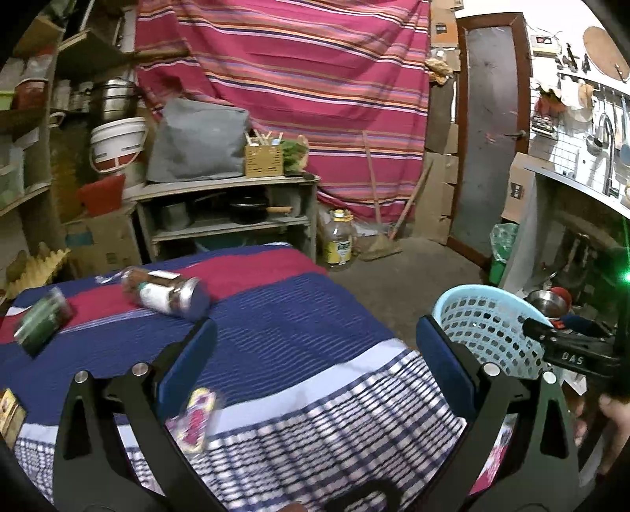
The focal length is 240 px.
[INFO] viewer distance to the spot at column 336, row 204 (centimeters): 149.6
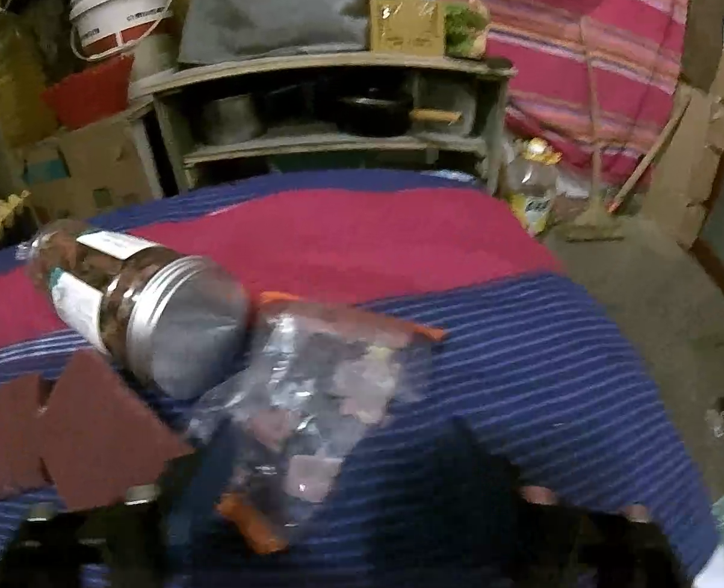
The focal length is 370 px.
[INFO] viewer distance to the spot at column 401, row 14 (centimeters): 59.7
